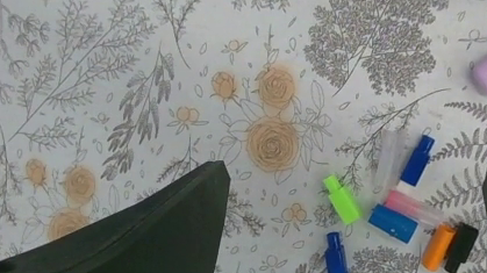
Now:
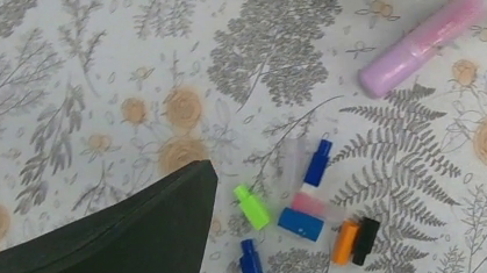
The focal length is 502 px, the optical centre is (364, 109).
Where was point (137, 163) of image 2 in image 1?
[224, 140]
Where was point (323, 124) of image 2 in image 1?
[425, 118]
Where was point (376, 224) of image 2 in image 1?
[473, 232]
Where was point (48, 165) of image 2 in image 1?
[135, 133]
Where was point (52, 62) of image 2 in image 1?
[144, 27]
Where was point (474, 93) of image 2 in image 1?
out of view
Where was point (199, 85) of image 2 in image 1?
[294, 64]
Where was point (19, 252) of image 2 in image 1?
on the gripper
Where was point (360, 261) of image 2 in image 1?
[453, 269]
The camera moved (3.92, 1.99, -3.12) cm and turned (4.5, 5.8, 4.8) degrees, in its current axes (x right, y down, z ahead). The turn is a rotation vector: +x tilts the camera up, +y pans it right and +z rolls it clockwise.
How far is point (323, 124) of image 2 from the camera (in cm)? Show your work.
Same point in image 1: (425, 118)
Lens distortion: small
Without the rotation = (425, 118) rotated by (-4.5, -5.8, -4.8) degrees = (376, 154)
Parallax in x = 376 - 323 = 53 px
Pixels from centre = 376 - 364 = 12 px
Depth = (focal length * move right - pixels from centre * move ahead) / parallax = (502 * 3.92 - 12 * (-3.12)) / 53 = (1967.84 - (-37.44)) / 53 = 2005.28 / 53 = 37.8 cm
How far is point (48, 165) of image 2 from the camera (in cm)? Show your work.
Same point in image 1: (135, 133)
Lens distortion: small
Without the rotation = (135, 133) rotated by (-4.5, -5.8, -4.8) degrees = (73, 198)
Parallax in y = 198 - 165 = 33 px
Pixels from centre = 198 - 109 = 89 px
Depth = (focal length * move down - pixels from centre * move ahead) / parallax = (502 * 1.99 - 89 * (-3.12)) / 33 = (998.98 - (-277.68)) / 33 = 1276.66 / 33 = 38.7 cm
